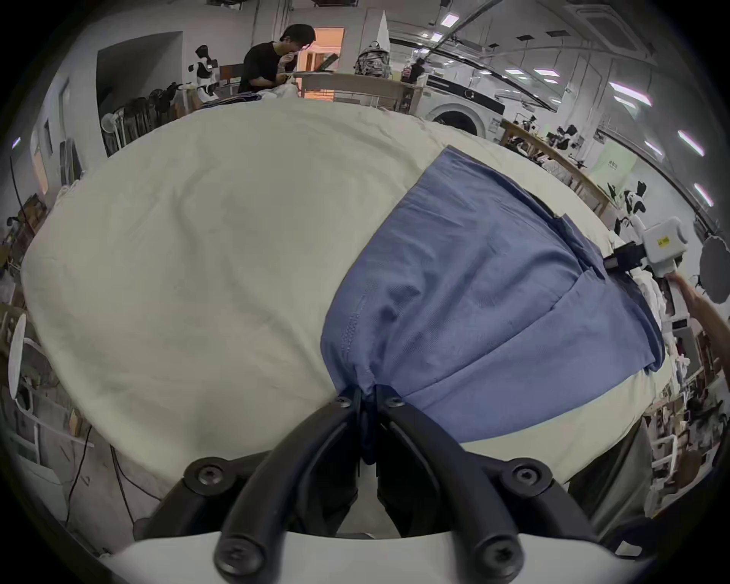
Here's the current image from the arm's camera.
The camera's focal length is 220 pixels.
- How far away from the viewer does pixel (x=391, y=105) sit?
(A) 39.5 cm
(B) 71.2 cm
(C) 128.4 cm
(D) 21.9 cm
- (C) 128.4 cm
